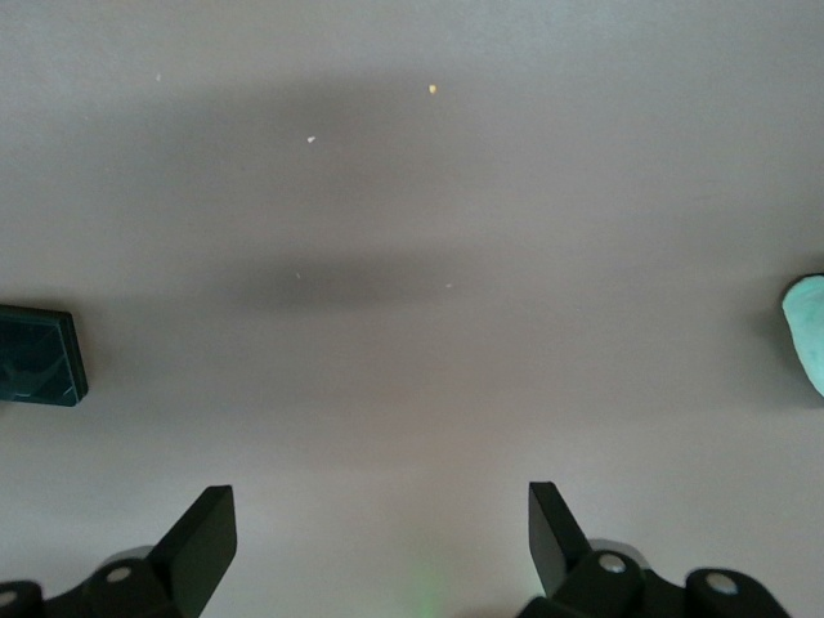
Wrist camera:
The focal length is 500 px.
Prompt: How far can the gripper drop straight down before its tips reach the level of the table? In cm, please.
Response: 21.4 centimeters.

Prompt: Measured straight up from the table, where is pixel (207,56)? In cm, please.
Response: 0.0 centimeters.

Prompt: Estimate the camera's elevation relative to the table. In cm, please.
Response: 33.0 centimeters.

